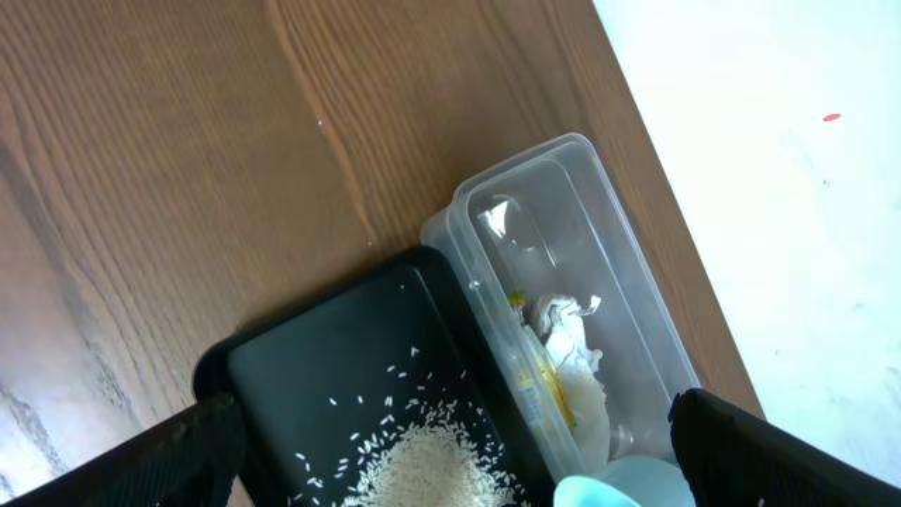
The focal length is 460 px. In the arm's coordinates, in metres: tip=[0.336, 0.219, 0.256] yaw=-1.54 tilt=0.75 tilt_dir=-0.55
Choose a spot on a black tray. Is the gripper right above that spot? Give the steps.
Black tray: pixel (311, 368)
Going straight down, the gripper lands at: (284, 350)
Offset right in the picture ≈ 0.020 m
Offset up in the picture ≈ -0.014 m
Picture right, in the arm's axes = (cos(yaw), sin(yaw)) = (cos(-1.54), sin(-1.54)) = (0.031, -1.000)
Picture up, in the arm's axes = (-sin(yaw), cos(yaw)) = (1.000, 0.031)
Move = offset right * picture right + offset up * picture up = 0.020 * (0.031, -1.000) + (-0.014) * (1.000, 0.031) = (-0.013, -0.020) m
Goal = tip + move = (0.336, 0.219) + (-0.013, -0.020) = (0.323, 0.199) m
Length of the move = sqrt((-0.013)^2 + (-0.020)^2) = 0.024 m
Lined up (within 0.02 m)? 0.024 >= 0.02, so no
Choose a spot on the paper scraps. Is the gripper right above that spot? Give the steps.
Paper scraps: pixel (570, 331)
Going straight down, the gripper lands at: (284, 350)
Offset right in the picture ≈ 0.224 m
Offset up in the picture ≈ 0.014 m
Picture right, in the arm's axes = (cos(yaw), sin(yaw)) = (cos(-1.54), sin(-1.54)) = (0.031, -1.000)
Picture up, in the arm's axes = (-sin(yaw), cos(yaw)) = (1.000, 0.031)
Move = offset right * picture right + offset up * picture up = 0.224 * (0.031, -1.000) + 0.014 * (1.000, 0.031) = (0.021, -0.224) m
Goal = tip + move = (0.336, 0.219) + (0.021, -0.224) = (0.357, -0.005) m
Length of the move = sqrt(0.021^2 + (-0.224)^2) = 0.225 m
Lined up (within 0.02 m)? 0.225 >= 0.02, so no
